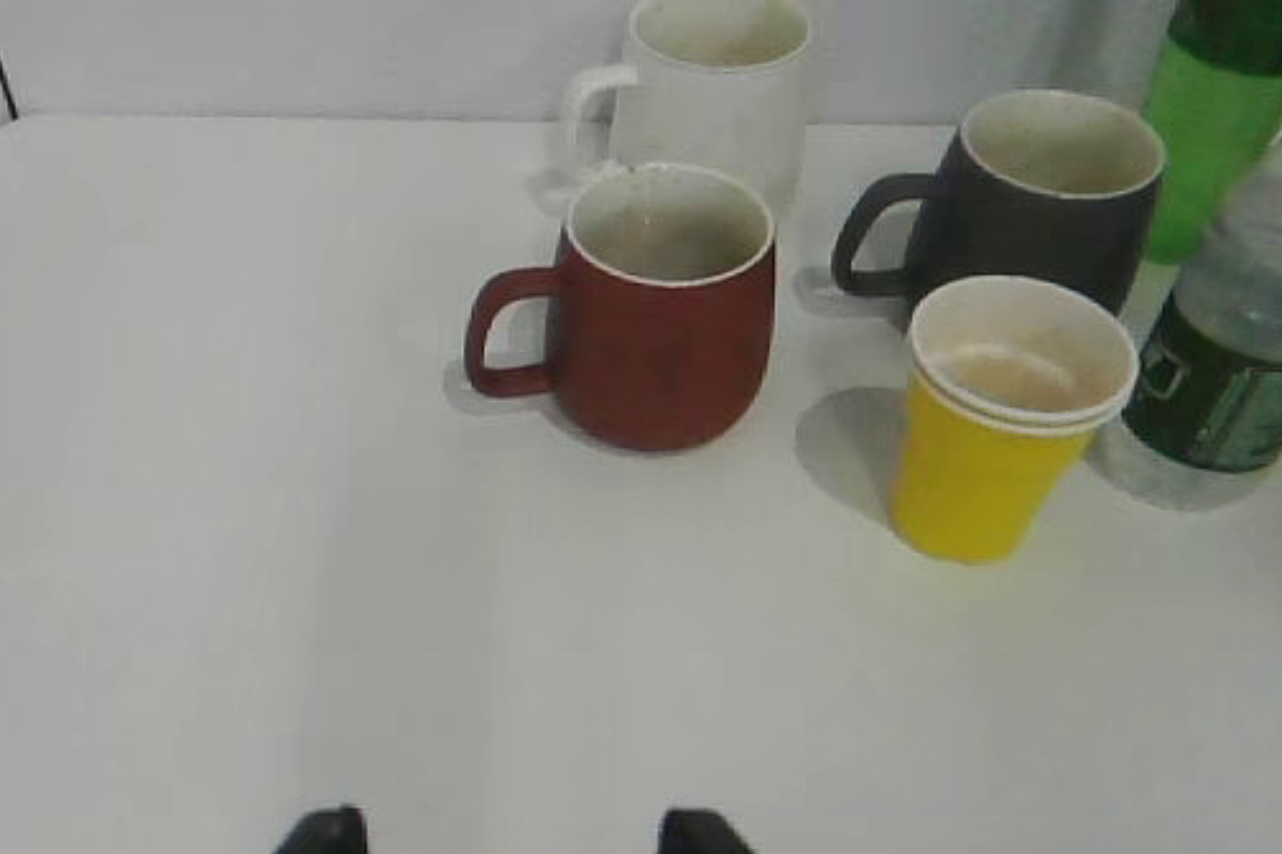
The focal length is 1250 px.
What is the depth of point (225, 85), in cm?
66.2
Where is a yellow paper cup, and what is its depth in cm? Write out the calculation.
Pixel: (1002, 421)
Opposite edges: (1002, 555), (1030, 279)
Size in pixels = √((1030 - 1002)² + (555 - 279)²) = 277 px
Physical size ≈ 9.6 cm
Distance = focal length · physical size / size in pixels = 1250 · 9.6 / 277 = 43.3 cm
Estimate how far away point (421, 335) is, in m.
0.549
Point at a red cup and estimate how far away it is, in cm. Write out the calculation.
Pixel: (646, 307)
Opposite edges: (582, 428), (690, 167)
Size in pixels = √((690 - 582)² + (428 - 167)²) = 282 px
Physical size ≈ 10.9 cm
Distance = focal length · physical size / size in pixels = 1250 · 10.9 / 282 = 48.3 cm
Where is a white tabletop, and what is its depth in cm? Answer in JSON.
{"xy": [126, 511], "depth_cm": 47.7}
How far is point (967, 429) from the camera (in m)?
0.407
